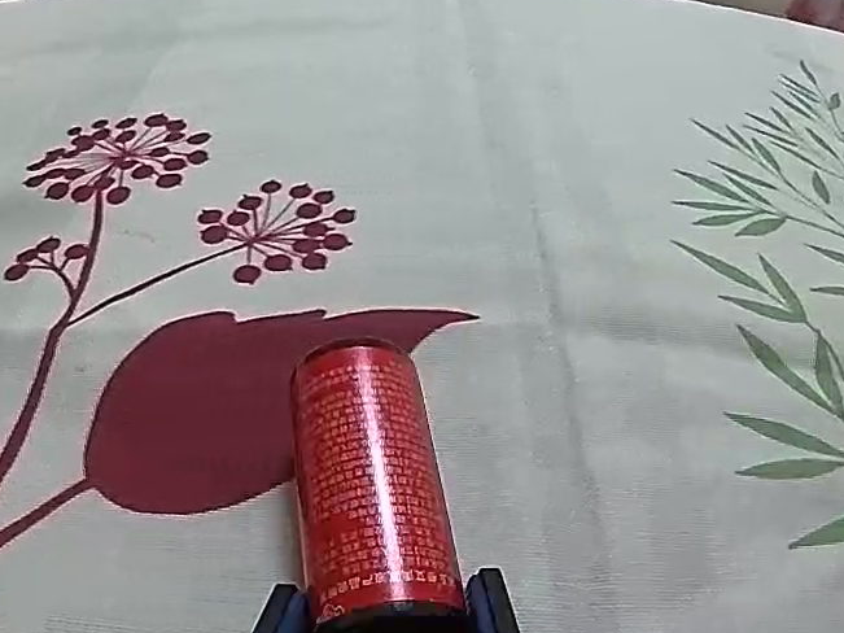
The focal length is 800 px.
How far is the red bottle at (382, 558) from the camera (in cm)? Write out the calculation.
Physical size ≈ 2.2 cm
Edges: (304, 566), (454, 552)
Size in the image = √((454 - 304)² + (566 - 552)²) = 151 px
Distance = focal length · physical size / size in the image = 800 · 2.2 / 151 = 11.7 cm
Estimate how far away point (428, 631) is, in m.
0.107
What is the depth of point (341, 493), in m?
0.120
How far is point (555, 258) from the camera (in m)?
0.195
